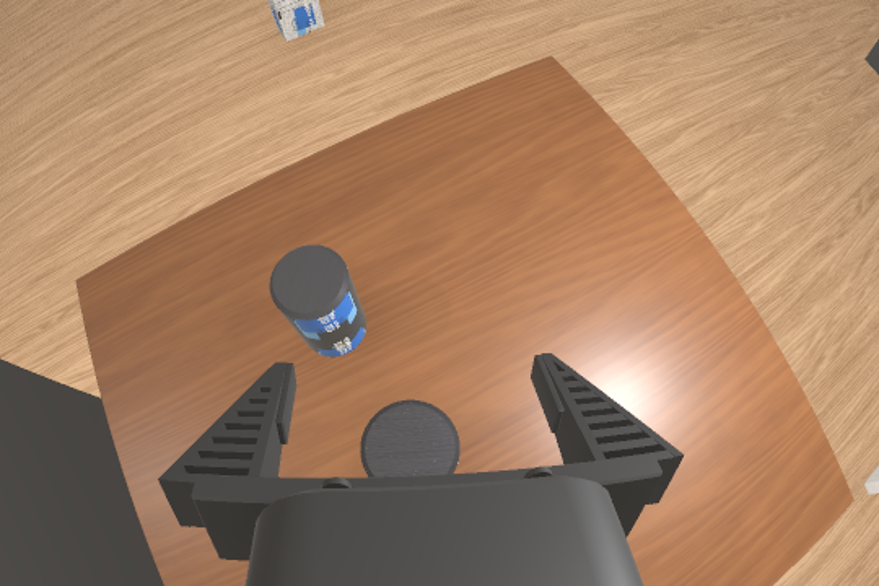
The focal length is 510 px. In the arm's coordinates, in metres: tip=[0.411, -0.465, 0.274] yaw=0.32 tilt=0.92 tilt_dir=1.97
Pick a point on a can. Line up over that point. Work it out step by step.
Can: pixel (409, 441)
Spot straight below the gripper: (425, 449)
Error right in the picture ~ -0.012 m
Error up in the picture ~ 0.006 m
Picture right, in the arm's axes = (cos(yaw), sin(yaw)) = (cos(0.32), sin(0.32)) = (0.949, 0.315)
Picture up, in the arm's axes = (-sin(yaw), cos(yaw)) = (-0.315, 0.949)
Move = error right * picture right + error up * picture up = -0.012 * (0.949, 0.315) + 0.006 * (-0.315, 0.949) = (-0.013, 0.002) m
Target = tip + move = (0.411, -0.465) + (-0.013, 0.002) = (0.398, -0.463) m
Distance to move = sqrt((-0.013)**2 + 0.002**2) = 0.013 m
Lined up to begin with (within 0.02 m)? 0.013 < 0.02, so yes
